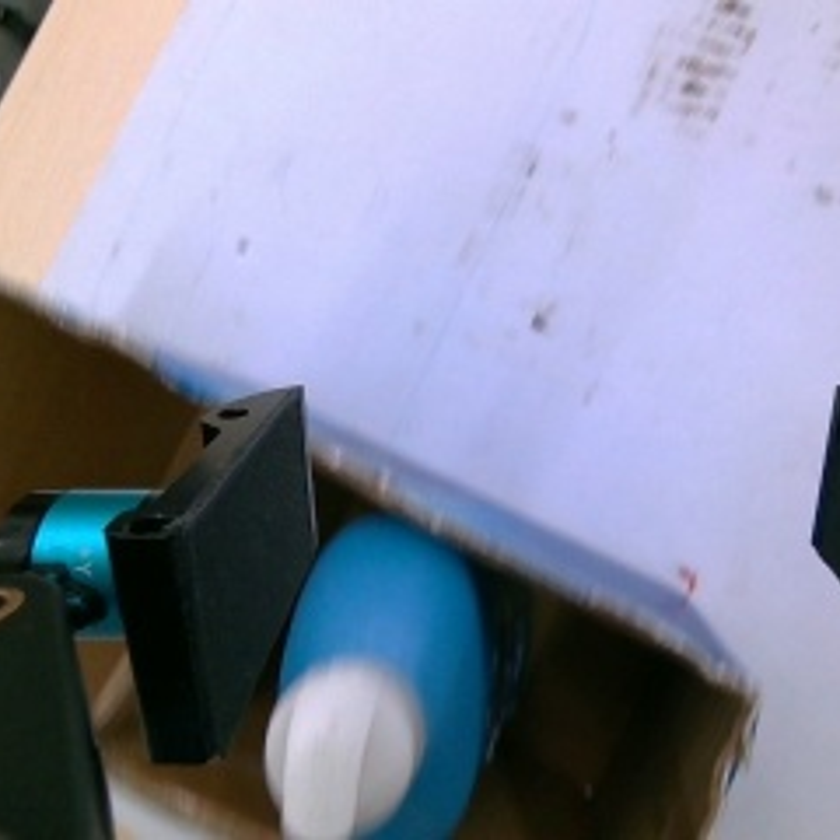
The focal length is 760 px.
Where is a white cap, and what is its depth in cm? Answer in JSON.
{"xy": [344, 743], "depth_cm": 15.6}
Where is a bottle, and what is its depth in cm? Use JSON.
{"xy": [383, 719], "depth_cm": 16.0}
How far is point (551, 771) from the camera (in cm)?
33.5
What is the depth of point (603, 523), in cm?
34.8
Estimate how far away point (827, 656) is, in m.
0.33
